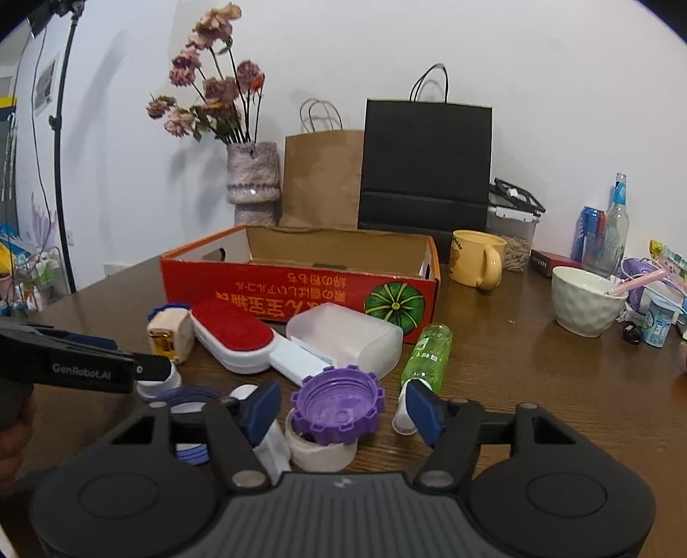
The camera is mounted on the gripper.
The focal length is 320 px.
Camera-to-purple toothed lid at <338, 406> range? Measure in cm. 17.8 cm
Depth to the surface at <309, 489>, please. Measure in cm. 5.3 cm
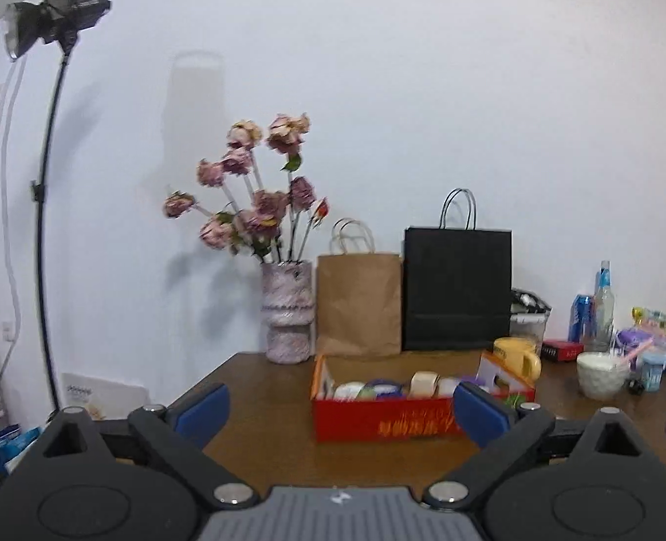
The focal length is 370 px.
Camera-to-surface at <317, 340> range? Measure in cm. 90.4 cm
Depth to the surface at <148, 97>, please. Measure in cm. 98.9 cm
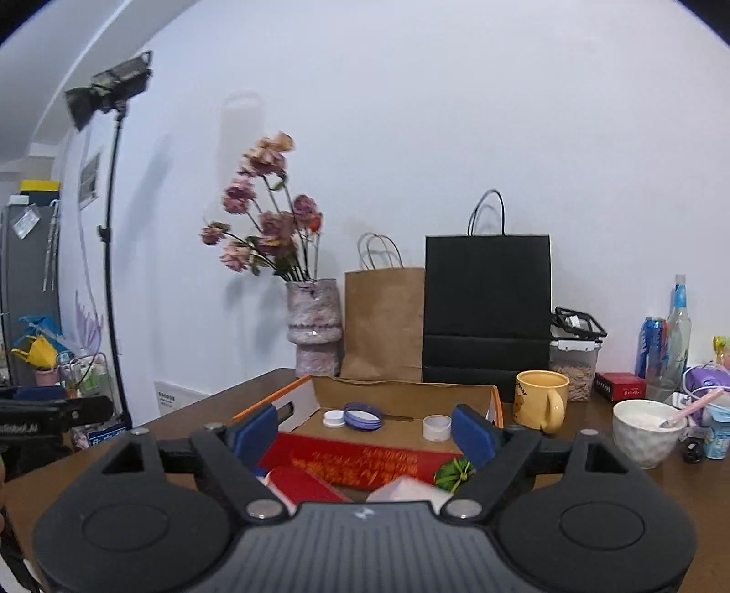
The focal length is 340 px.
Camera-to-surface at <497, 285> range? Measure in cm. 60.8 cm
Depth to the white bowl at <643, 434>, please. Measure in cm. 29.8 cm
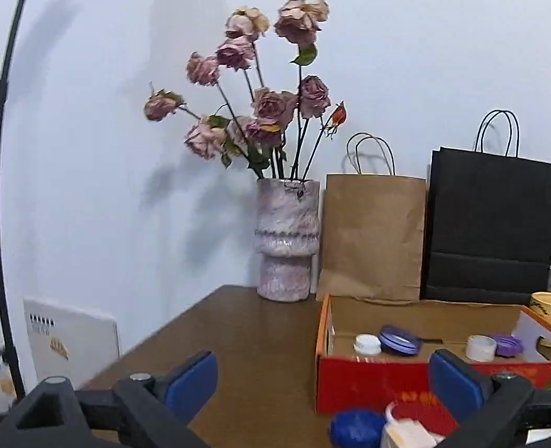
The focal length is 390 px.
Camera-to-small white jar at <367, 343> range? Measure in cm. 52.2 cm
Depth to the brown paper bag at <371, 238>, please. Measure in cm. 75.2 cm
